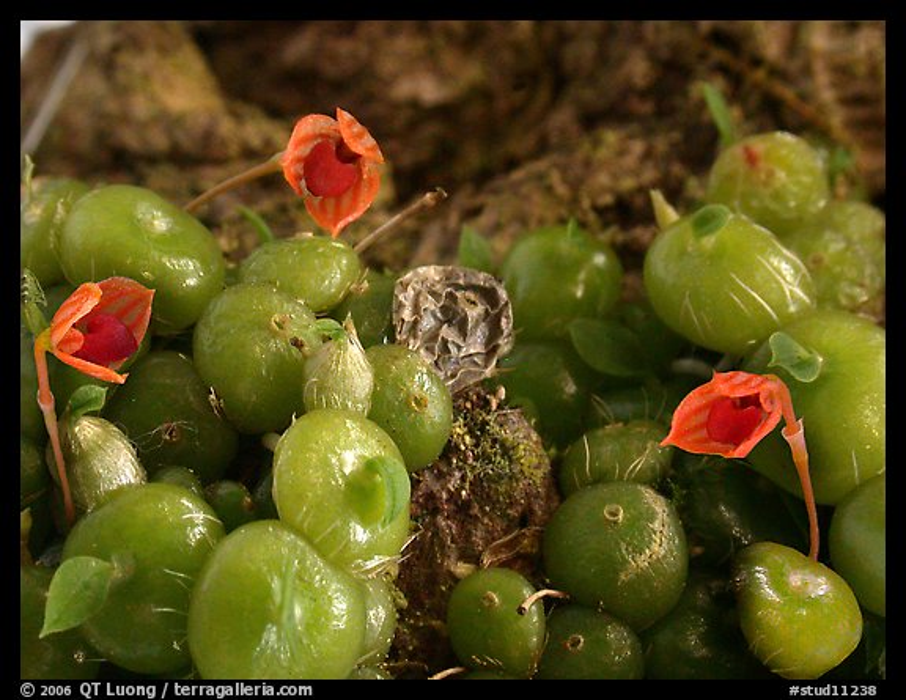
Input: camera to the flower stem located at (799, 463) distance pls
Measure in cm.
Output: 9.6 cm.
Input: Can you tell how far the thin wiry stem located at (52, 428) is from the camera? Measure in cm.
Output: 8.9 cm.
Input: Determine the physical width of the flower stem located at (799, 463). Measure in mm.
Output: 1 mm.
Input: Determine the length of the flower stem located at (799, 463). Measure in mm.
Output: 12 mm.
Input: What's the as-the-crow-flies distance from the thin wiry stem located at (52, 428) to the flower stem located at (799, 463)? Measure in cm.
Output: 4.8 cm.
